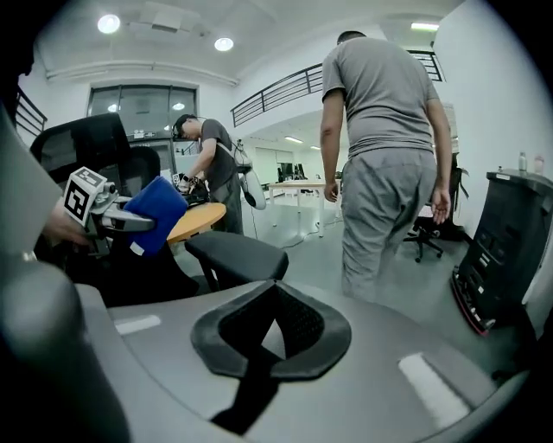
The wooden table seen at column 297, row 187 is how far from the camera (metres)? It's roughly 1.849 metres from the lens.
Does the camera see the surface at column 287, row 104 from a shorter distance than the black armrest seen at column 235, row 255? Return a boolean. false
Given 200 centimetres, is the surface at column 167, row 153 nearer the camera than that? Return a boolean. false
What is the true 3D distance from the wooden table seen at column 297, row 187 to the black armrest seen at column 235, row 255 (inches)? roughly 69.6 inches
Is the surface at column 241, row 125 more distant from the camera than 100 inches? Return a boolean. true
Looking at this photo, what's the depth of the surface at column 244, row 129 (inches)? It's about 159.2 inches away.
